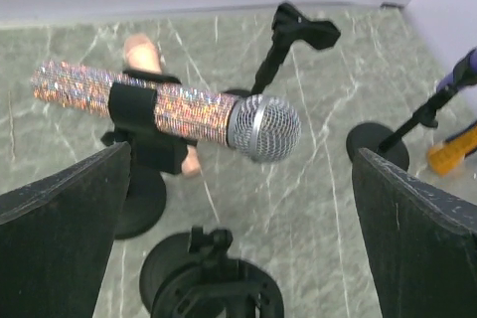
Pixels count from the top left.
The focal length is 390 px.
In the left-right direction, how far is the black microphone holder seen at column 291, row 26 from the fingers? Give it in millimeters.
42 millimeters right
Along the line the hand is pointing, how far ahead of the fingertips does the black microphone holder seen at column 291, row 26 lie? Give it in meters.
Around 0.266 meters
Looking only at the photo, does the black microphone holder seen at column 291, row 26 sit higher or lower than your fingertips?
Higher
